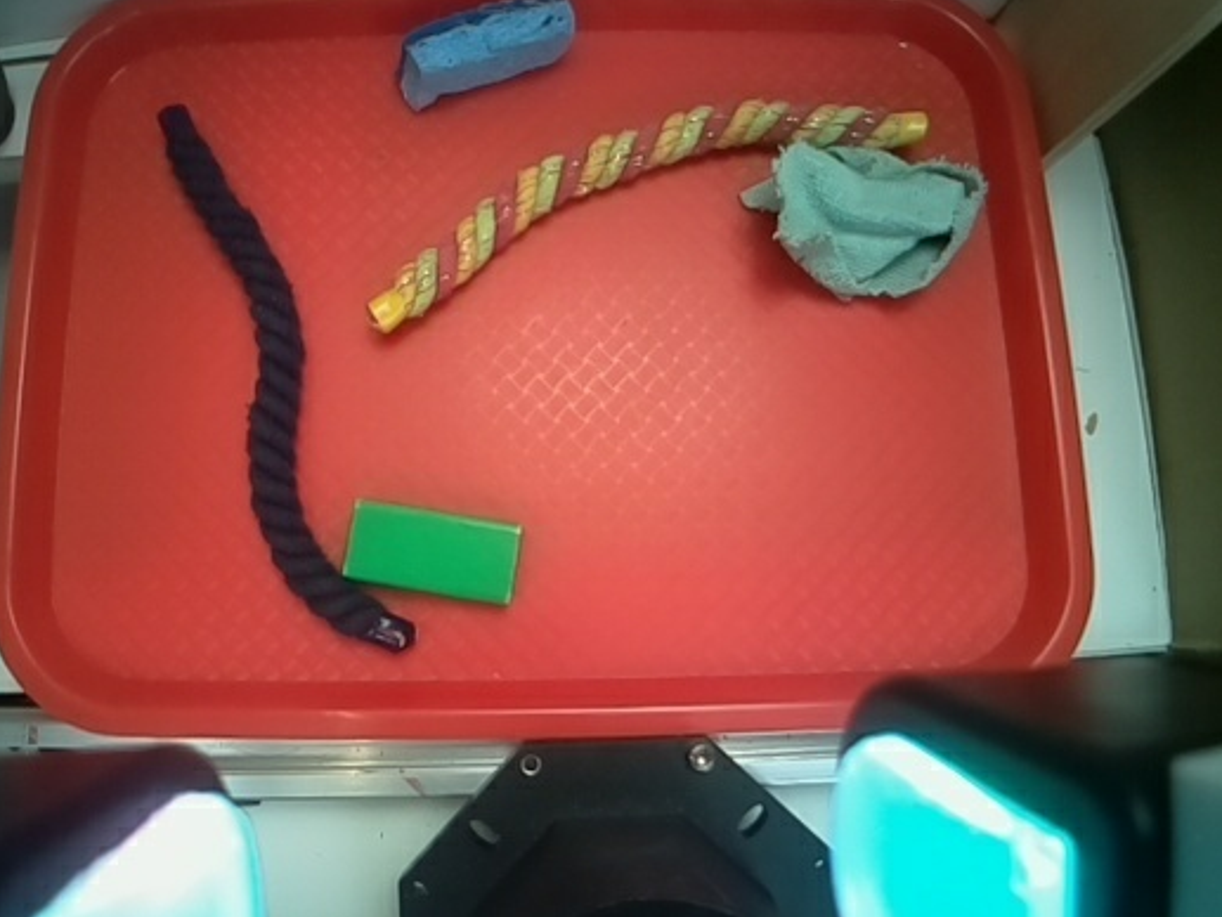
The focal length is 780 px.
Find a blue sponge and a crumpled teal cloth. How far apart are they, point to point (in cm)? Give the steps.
Blue sponge: pixel (485, 48), depth ≈ 30.1 cm
Crumpled teal cloth: pixel (863, 220), depth ≈ 28.6 cm
Difference across the image ≈ 16.0 cm
Depth difference = 30.1 - 28.6 = 1.5 cm
Total distance = √(difference across the image² + depth difference²) = √(16.0² + 1.5²) = 16.1 cm
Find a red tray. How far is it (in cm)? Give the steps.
Location: (547, 658)
Edges: (5, 355), (1067, 355)
Size in the image = 1067 - 5 = 1062 px
Physical size ≈ 41.1 cm
Depth = focal length · physical size / size in the image = 780 · 41.1 / 1062 = 30.2 cm
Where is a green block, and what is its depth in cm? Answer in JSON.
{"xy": [431, 551], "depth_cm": 28.4}
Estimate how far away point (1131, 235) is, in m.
0.33
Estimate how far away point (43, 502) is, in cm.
29.0
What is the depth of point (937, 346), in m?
0.31
